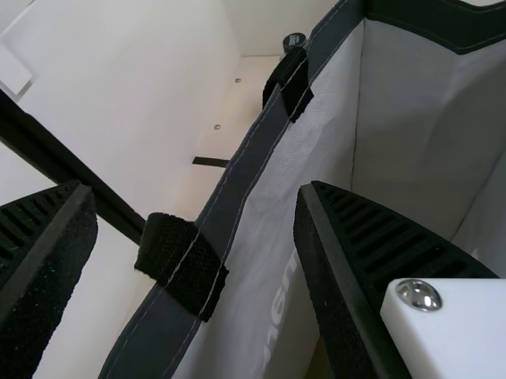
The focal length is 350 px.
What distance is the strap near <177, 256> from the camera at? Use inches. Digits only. 5.4
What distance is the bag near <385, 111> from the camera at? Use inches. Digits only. 10.8
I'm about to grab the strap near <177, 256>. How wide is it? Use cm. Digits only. 2.7
